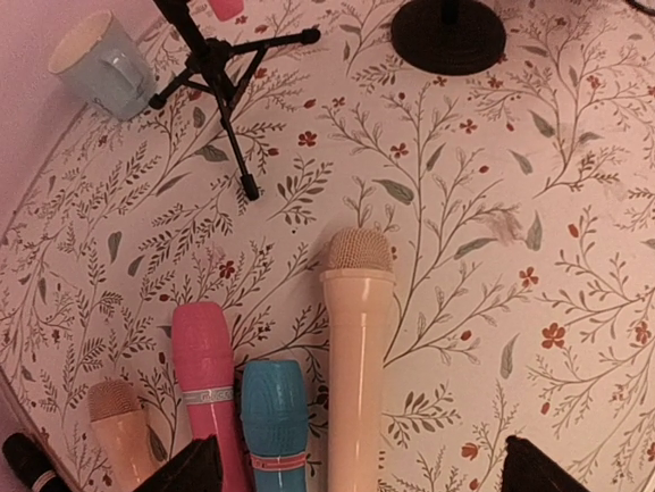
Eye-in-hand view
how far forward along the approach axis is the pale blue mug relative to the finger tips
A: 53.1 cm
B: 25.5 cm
B
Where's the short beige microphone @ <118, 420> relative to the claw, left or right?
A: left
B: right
A
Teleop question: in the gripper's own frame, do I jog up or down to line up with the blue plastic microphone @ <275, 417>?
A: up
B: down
B
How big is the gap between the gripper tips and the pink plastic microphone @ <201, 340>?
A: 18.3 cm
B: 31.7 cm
A
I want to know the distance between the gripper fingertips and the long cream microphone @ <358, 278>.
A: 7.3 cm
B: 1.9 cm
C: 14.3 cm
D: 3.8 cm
C
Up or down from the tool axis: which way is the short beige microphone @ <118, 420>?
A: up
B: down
B
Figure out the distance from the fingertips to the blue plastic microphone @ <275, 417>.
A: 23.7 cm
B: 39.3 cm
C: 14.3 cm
C
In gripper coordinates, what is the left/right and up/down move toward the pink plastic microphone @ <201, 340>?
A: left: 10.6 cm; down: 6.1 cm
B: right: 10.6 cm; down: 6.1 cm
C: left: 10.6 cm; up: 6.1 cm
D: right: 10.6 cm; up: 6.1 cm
A
